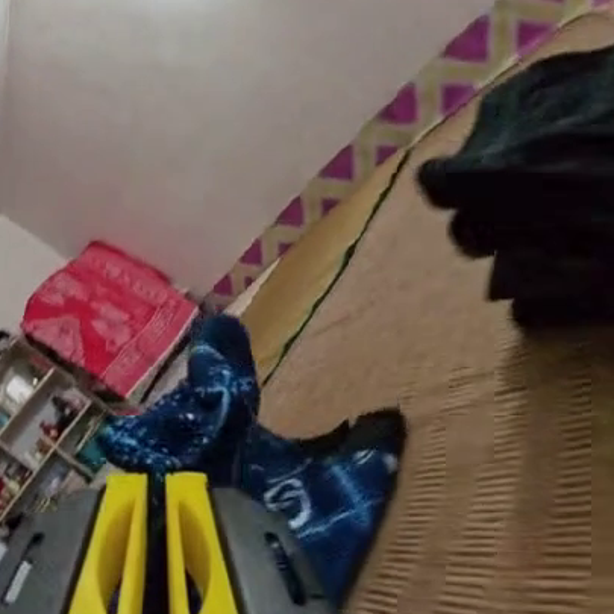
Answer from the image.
What is the depth value of point (82, 470), in meters?

Roughly 2.60 m from the viewpoint.

Please determine how far apart point (172, 313) and point (162, 300) are. Give it in meters.

Just about 0.12 m.

How far away from the viewer does point (35, 426) sit, in meters?

Approximately 2.63 m.

Give me the depth of point (246, 220). Give it in meters.

2.66 m.

